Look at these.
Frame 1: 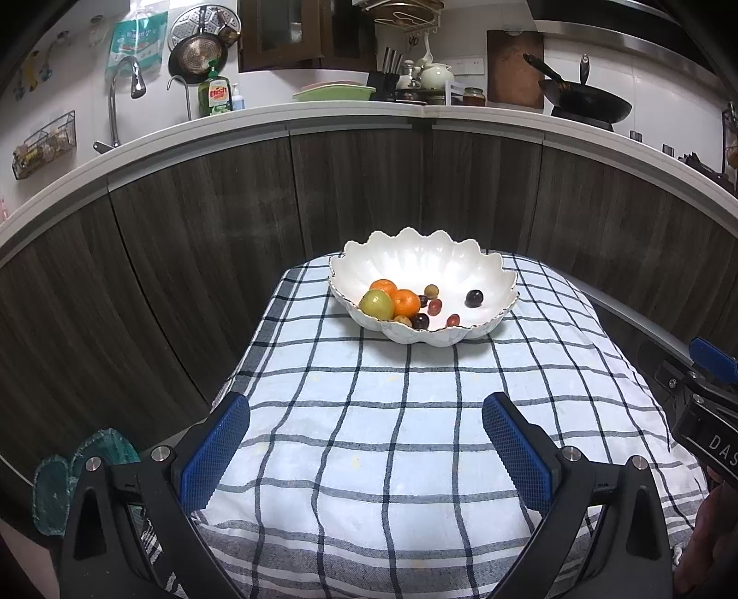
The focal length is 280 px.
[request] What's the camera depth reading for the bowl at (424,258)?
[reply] Approximately 50.5 cm.
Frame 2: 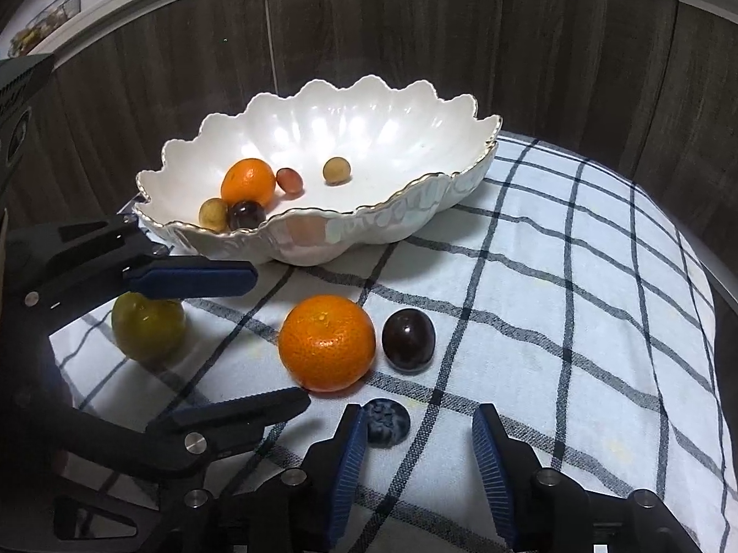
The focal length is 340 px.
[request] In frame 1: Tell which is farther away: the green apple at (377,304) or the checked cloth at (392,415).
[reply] I'd go with the green apple.
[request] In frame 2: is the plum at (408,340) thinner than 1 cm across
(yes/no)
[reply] no
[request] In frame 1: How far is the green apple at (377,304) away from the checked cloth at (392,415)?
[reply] Close to 13.8 cm.
